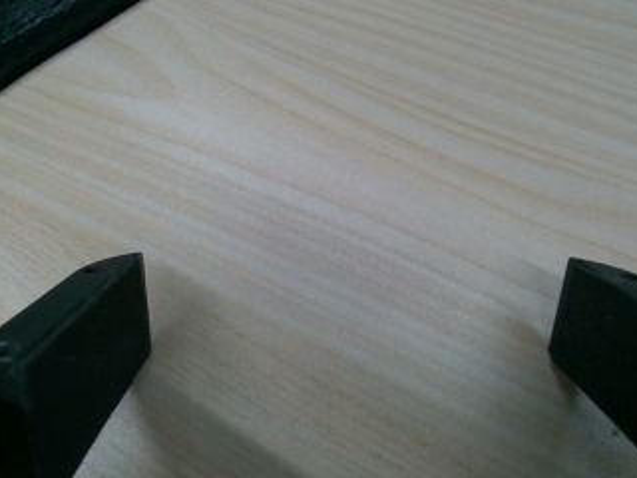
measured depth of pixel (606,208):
117 mm
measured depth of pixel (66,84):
132 mm
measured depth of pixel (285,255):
107 mm
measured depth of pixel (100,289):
63 mm
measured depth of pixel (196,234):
109 mm
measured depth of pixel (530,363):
97 mm
